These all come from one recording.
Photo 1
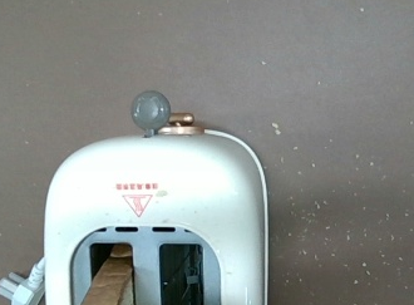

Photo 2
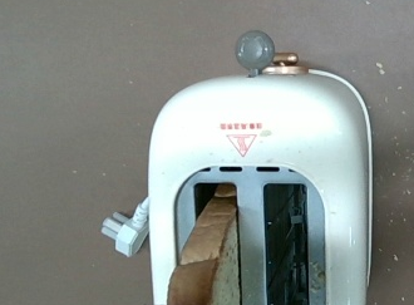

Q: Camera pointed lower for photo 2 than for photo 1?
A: Yes.
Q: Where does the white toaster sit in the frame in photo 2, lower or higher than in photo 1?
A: Higher.
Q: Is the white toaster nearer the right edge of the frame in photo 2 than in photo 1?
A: Yes.
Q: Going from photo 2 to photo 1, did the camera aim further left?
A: No.
